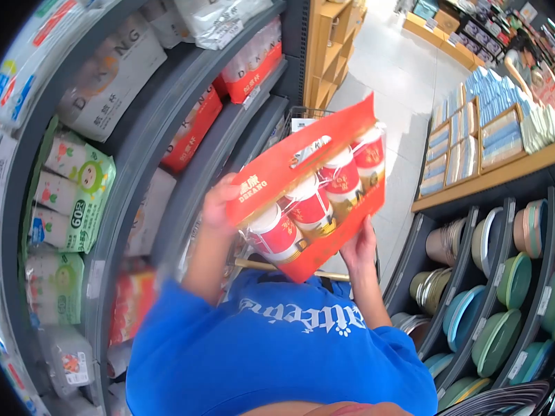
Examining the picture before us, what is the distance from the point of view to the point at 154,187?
0.59 meters

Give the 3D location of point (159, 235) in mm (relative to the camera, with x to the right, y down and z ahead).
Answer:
(-413, 93, 659)

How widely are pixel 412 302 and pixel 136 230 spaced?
1.87 metres

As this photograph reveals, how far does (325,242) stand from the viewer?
0.38 m

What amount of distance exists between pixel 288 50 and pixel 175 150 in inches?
23.23

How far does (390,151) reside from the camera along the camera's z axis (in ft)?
5.69

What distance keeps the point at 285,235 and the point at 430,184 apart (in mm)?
1690

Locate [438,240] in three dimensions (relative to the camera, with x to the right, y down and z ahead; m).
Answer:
(1.191, 0.232, 1.242)

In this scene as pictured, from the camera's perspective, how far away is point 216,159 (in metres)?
0.68

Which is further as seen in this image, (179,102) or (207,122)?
(207,122)

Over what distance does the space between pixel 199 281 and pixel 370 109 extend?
16.75 inches

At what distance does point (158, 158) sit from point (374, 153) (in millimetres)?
418

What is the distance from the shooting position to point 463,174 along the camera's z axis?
964 millimetres

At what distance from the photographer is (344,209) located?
0.36 meters

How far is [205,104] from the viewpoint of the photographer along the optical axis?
60.6cm

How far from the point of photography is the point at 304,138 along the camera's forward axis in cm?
27.3

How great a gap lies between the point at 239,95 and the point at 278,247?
23.39 inches

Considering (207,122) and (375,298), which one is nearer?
(375,298)

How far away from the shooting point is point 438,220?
52.30 inches

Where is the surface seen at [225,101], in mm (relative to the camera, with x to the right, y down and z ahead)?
(-204, -413, 739)
